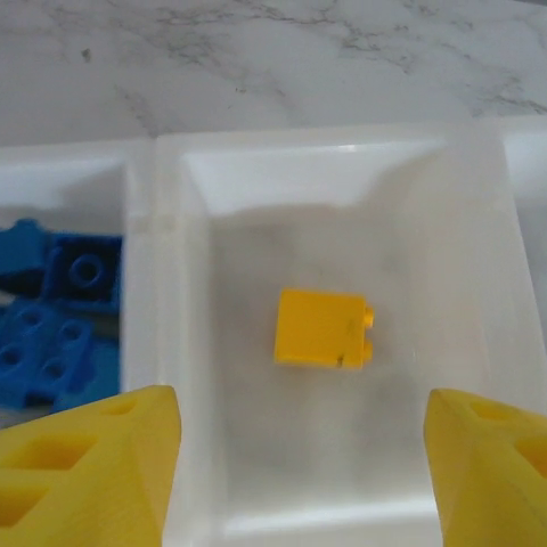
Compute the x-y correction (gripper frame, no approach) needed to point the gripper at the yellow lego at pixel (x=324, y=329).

right: 0.9cm, down: 4.6cm

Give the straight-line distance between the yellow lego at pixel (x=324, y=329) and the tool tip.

10.1cm

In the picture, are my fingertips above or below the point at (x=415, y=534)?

above

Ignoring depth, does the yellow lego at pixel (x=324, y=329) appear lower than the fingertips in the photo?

no

